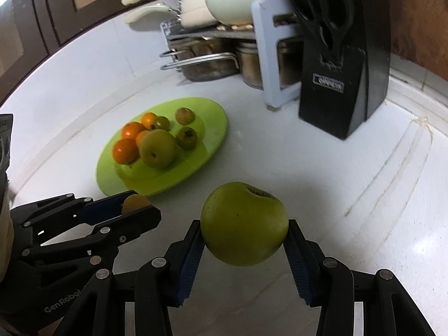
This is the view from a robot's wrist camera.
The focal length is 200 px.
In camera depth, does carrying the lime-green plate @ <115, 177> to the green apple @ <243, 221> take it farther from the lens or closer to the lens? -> closer
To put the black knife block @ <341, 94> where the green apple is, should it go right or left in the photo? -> left
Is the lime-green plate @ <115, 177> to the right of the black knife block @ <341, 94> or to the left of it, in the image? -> left
